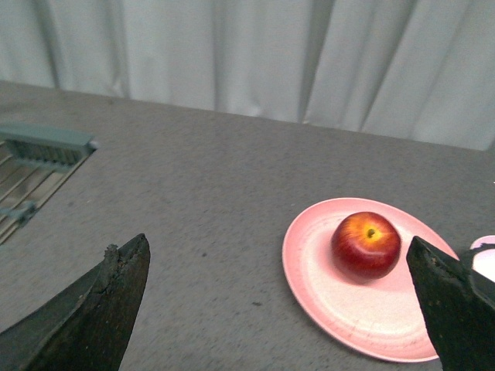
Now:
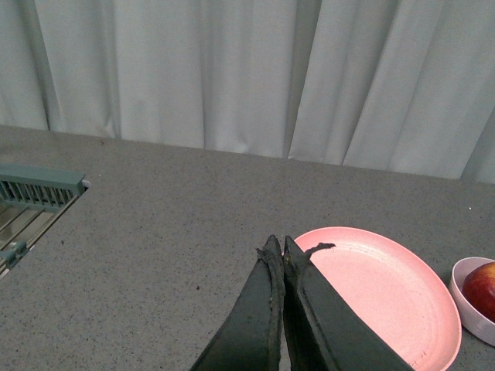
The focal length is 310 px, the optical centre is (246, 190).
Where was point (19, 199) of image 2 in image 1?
[30, 159]
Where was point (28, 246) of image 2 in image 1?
[37, 206]
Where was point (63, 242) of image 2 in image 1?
[71, 204]
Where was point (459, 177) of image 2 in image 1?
[486, 148]
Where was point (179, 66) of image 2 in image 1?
[189, 19]
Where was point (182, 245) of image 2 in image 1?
[190, 211]
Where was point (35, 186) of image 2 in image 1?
[46, 146]
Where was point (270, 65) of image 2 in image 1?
[288, 19]
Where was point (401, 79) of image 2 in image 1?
[433, 38]
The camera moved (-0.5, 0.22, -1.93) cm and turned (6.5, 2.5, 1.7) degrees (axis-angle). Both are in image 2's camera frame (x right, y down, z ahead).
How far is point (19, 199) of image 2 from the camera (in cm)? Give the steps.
Same point in image 1: (30, 159)
Lens distortion: small
With the camera's turn undone = (30, 159) rotated by (-6.5, -2.5, -1.7) degrees = (10, 201)
Parallax in x = 10 - 19 = -9 px, too small to triangulate
Depth by eye ≈ 63.6 cm
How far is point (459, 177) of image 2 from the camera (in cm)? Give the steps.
Same point in image 1: (486, 148)
Lens distortion: small
With the camera's turn undone = (486, 148) rotated by (-6.5, -2.5, -1.7) degrees = (462, 178)
Parallax in x = 462 - 459 = 3 px, too small to triangulate
Depth by eye ≈ 69.5 cm
